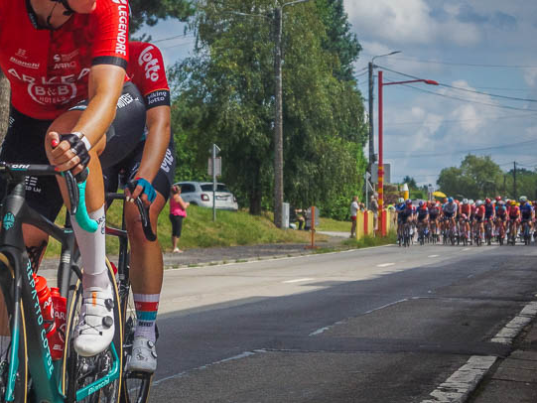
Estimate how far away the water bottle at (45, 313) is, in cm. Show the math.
Edge pixels: (35, 274), (52, 350)
Physical size ≈ 29.1 cm
Size in the image = √((52 − 35)² + (350 − 274)²) = 78 px
Focal length ≈ 1080 px
Distance from the camera = focal length × physical size / size in the image = 1080 × 29.1 / 78 = 402.9 cm
